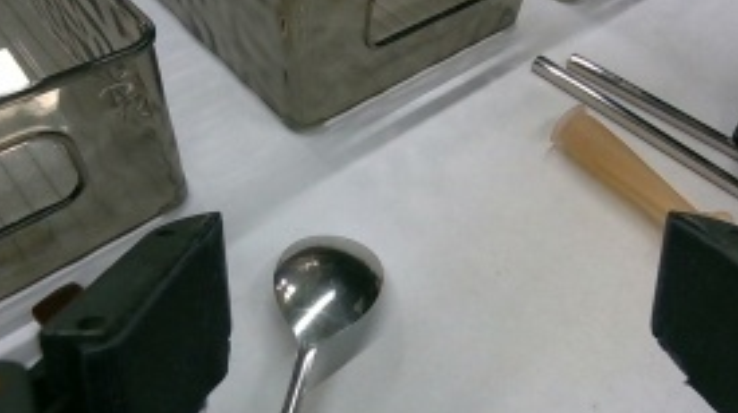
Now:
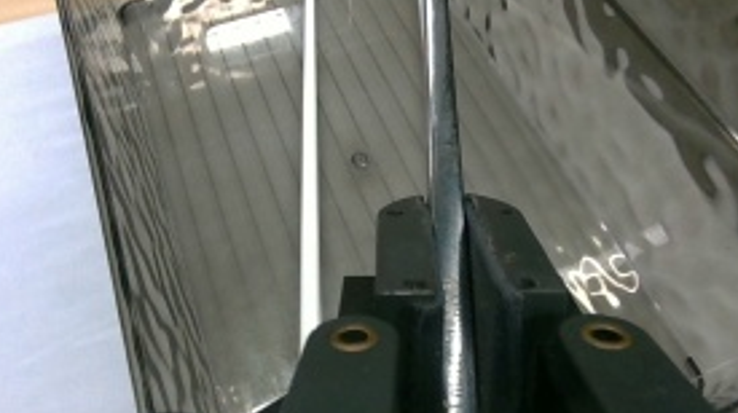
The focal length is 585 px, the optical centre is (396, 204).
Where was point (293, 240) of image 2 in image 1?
out of view
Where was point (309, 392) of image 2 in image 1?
on the gripper
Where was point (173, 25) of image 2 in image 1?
out of view
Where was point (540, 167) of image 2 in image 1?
[58, 67]
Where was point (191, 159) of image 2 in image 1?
out of view
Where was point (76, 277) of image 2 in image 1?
out of view
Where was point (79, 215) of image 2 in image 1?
out of view
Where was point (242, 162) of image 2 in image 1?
out of view
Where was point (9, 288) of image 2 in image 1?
out of view
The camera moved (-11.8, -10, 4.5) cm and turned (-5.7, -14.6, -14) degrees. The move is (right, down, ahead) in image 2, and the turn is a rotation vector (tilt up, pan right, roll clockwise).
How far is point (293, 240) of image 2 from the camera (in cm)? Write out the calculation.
In image 1: out of view, so can't triangulate
Depth by eye ≈ 21.3 cm
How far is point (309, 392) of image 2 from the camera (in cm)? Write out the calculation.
In image 1: it moves with the camera, so can't triangulate
Depth by eye ≈ 6.2 cm
